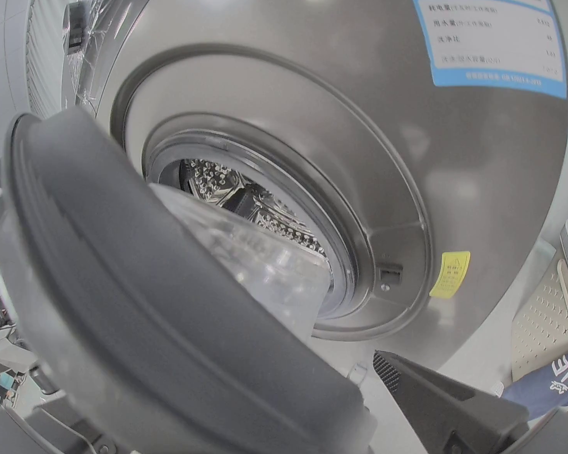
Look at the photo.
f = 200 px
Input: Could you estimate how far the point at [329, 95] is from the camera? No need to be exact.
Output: 9 cm
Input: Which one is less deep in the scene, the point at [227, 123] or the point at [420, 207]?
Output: The point at [420, 207]
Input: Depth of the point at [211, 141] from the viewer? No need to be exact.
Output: 15 cm
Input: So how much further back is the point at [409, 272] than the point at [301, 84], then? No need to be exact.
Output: 5 cm
